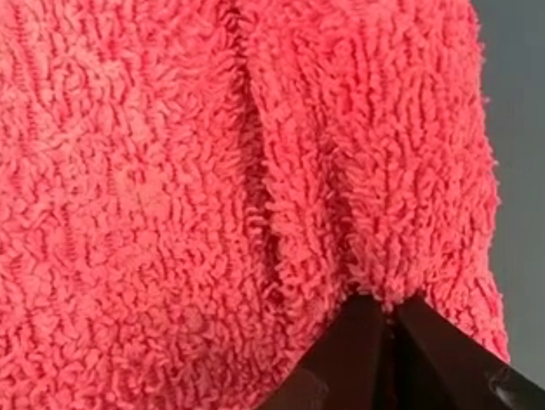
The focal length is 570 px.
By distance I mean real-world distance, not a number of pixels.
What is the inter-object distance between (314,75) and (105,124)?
0.125 feet

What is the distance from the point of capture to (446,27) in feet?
0.336

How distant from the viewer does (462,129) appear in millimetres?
103

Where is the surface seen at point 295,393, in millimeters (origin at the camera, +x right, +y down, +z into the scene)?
(3, 23, 67)

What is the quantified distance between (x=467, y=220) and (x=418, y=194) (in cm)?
1.1

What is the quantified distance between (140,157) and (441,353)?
0.205ft

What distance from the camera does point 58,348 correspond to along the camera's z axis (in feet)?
0.345

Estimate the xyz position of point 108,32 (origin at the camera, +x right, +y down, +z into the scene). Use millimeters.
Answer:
(-28, -30, 104)

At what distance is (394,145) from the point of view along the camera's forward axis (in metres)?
0.101

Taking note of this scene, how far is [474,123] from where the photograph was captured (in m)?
0.104

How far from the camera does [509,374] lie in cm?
6.9

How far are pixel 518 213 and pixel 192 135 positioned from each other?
0.262ft

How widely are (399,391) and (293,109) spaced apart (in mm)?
53

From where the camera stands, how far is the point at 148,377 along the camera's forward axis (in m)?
0.108

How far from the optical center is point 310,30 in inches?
4.03

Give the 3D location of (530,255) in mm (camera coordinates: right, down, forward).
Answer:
(64, 12, 133)

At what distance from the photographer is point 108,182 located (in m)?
0.105

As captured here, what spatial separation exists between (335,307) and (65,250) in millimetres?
50
